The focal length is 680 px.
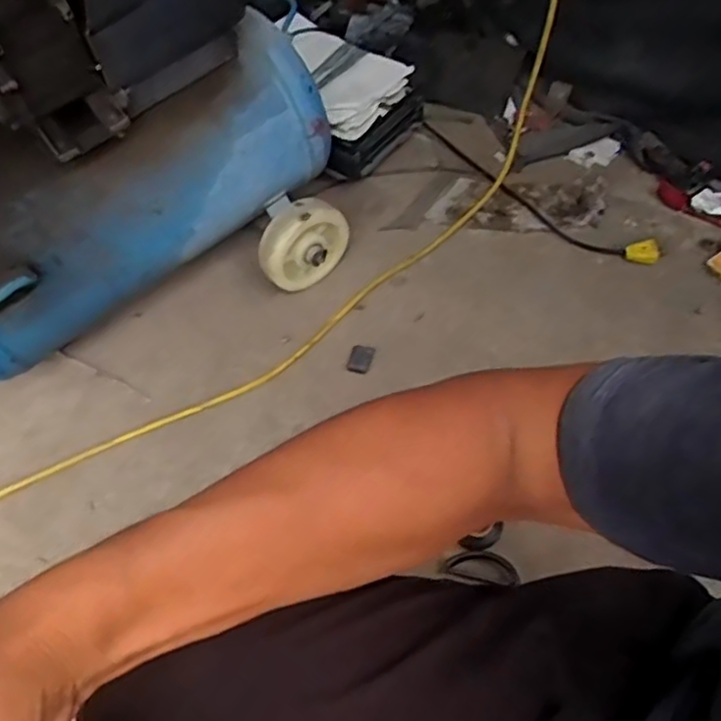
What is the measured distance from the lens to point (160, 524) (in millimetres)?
271

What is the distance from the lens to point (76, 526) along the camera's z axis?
32.58 inches

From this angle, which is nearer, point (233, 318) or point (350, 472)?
point (350, 472)

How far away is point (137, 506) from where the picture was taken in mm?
851

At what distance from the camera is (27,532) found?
81.4cm

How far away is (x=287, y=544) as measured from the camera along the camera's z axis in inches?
11.75

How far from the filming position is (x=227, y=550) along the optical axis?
0.283 metres

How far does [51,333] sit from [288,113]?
384 mm

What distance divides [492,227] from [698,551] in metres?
0.717

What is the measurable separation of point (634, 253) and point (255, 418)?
1.751 ft

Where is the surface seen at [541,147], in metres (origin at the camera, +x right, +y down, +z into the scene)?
(0.257, -0.302, 0.969)

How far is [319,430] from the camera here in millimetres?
327

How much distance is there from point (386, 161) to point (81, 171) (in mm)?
430

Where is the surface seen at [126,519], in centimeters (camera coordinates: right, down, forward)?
(-28.8, 19.5, 84.0)

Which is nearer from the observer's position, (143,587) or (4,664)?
(4,664)

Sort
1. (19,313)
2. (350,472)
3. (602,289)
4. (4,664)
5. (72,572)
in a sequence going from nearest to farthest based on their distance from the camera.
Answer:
(4,664), (72,572), (350,472), (19,313), (602,289)

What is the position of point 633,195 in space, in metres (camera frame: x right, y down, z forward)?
(0.351, -0.212, 0.880)

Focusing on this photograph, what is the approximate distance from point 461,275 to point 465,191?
0.426 ft

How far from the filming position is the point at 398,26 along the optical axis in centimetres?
101.1

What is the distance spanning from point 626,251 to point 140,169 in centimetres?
60.8

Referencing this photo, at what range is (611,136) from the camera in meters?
0.881

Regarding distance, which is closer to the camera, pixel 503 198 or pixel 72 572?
pixel 72 572

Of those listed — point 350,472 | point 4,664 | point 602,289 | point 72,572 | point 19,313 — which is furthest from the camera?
point 602,289
